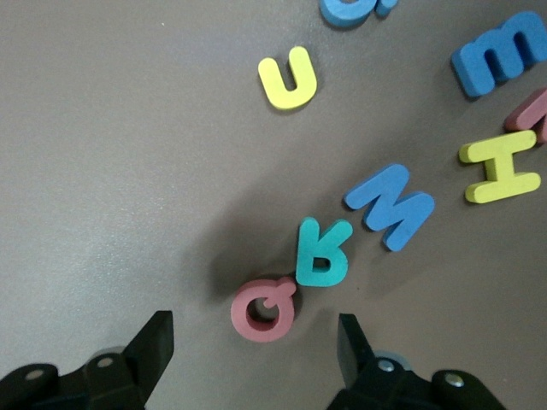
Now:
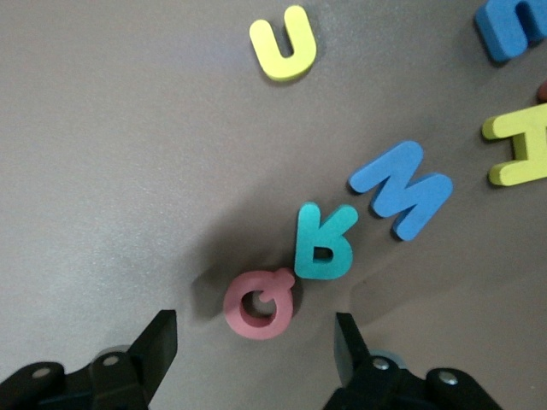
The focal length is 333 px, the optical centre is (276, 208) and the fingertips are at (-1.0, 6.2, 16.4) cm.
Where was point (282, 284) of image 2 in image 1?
[284, 291]
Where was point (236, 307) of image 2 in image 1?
[242, 313]
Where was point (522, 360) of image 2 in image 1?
[497, 355]
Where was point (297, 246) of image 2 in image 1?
[298, 257]
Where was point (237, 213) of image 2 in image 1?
[243, 226]
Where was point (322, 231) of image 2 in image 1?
[321, 244]
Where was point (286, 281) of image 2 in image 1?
[288, 288]
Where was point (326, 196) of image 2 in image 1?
[324, 211]
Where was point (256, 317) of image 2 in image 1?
[261, 322]
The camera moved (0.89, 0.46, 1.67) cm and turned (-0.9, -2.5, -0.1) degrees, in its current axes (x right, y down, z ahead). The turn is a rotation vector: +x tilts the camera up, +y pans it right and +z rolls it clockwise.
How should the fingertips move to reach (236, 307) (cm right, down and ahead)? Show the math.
In image 1: (242, 313)
Lens distortion: small
With the camera's turn undone = (242, 313) rotated by (0.9, 2.5, 0.1) degrees = (257, 307)
Disparity in x = 257 - 236 = 21 px
Pixels from centre = 257 - 276 = -19 px
Depth = (focal length × move right - pixels from centre × move ahead) / disparity = (333 × 0.89 - (-19) × 1.67) / 21 = (296.37 - (-31.73)) / 21 = 328.1 / 21 = 15.6 cm
Right of the camera = (x - centre x) × depth / focal length = (236 - 276) × 15.6 / 333 = -1.9 cm
Down from the camera = (y - centre y) × depth / focal length = (307 - 208) × 15.6 / 333 = 4.6 cm
From the fingertips = (right, down, depth) - fingertips = (-1.9, 4.6, 15.6) - (-1.0, 6.2, 16.4) = (-0.9, -1.6, -0.8) cm
Between the fingers? maybe
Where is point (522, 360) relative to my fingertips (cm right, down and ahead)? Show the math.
In image 1: (497, 355)
Lens distortion: small
With the camera's turn undone = (497, 355) rotated by (0.9, 2.5, 0.1) degrees = (517, 354)
Disparity in y = 354 - 360 = -6 px, too small to triangulate
Depth ≈ 16.0 cm
Right of the camera ≈ 12.0 cm
Down from the camera ≈ 7.4 cm
From the fingertips = (right, down, depth) - fingertips = (12.0, 7.4, 16.0) - (-1.0, 6.2, 16.4) = (13.0, 1.2, -0.4) cm
Between the fingers? no
